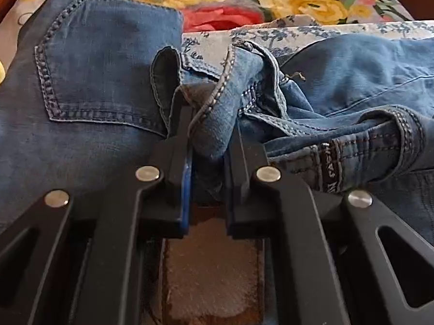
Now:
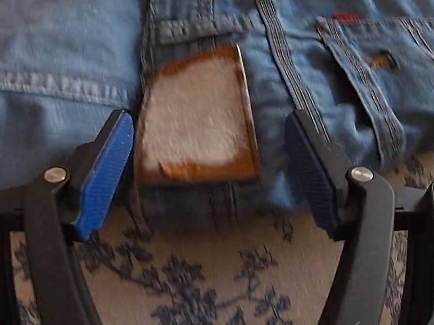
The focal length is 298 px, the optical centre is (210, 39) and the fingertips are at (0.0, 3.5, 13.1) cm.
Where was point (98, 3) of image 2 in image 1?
[117, 151]
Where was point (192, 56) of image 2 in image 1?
[208, 212]
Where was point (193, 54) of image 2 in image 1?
[208, 209]
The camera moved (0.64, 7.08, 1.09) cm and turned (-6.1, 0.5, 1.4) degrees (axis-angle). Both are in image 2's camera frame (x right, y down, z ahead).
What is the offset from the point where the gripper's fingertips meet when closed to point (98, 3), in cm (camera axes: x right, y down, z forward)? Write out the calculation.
Same point in image 1: (117, 151)
Lens distortion: too large to triangulate
Depth by eye ≈ 15.8 cm
Right of the camera ≈ -6.3 cm
Down from the camera ≈ -2.0 cm
Offset = (right, down, depth) - fingertips = (-6.3, -2.0, 15.8) - (0.0, 3.5, 13.1) = (-6.3, -5.5, 2.7) cm
Between the fingers? no
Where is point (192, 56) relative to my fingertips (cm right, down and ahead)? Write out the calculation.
Same point in image 1: (208, 212)
Lens distortion: too large to triangulate
Depth by eye ≈ 16.2 cm
Right of the camera = (x - centre x) * depth / focal length = (192 - 210) * 16.2 / 298 = -1.0 cm
Down from the camera = (y - centre y) * depth / focal length = (56 - 39) * 16.2 / 298 = 0.9 cm
Offset = (right, down, depth) - fingertips = (-1.0, 0.9, 16.2) - (0.0, 3.5, 13.1) = (-1.0, -2.6, 3.1) cm
Between the fingers? no
